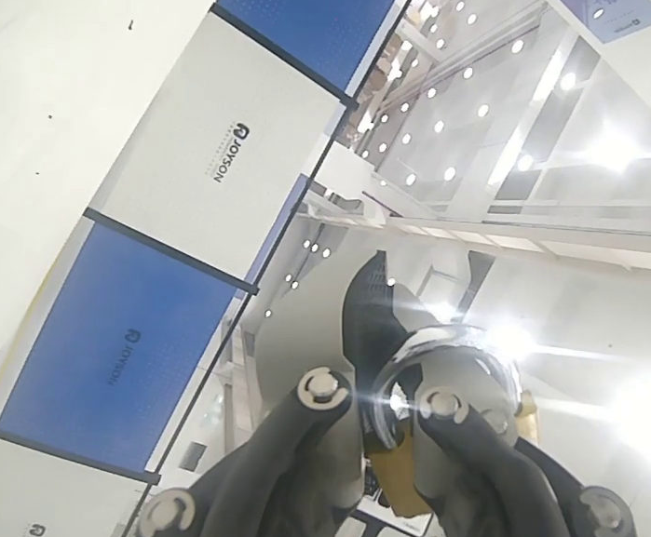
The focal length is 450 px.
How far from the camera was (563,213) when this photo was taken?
230.10 inches

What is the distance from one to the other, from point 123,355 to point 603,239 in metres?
5.501

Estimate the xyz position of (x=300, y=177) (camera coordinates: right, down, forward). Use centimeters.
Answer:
(-16.2, -61.7, 312.4)

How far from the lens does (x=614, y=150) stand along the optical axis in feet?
16.701

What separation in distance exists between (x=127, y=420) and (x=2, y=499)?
897mm

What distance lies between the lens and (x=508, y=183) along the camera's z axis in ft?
21.144

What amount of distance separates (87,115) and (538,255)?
6804 mm

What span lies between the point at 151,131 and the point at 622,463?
581.9 cm

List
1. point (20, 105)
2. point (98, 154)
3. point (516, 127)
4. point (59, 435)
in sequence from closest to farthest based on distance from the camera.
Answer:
point (20, 105) → point (98, 154) → point (59, 435) → point (516, 127)

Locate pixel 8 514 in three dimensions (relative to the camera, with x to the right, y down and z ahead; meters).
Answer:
(-2.059, 1.593, 2.995)

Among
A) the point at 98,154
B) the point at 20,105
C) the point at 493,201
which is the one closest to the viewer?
the point at 20,105

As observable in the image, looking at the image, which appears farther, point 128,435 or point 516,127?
point 516,127

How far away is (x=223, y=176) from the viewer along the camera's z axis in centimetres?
304.0

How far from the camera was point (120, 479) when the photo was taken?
311.5 cm

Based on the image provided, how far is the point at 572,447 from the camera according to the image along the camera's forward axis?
5.143 metres

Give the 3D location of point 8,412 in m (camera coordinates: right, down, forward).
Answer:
(-2.006, 0.918, 3.003)

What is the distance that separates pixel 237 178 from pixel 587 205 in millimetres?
4746

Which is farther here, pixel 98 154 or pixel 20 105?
pixel 98 154

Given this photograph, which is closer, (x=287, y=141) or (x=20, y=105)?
(x=20, y=105)

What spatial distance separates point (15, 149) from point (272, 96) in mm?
2913

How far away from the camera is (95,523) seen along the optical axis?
312.4 centimetres

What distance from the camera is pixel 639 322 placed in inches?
199.40

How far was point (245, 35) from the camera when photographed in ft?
9.725
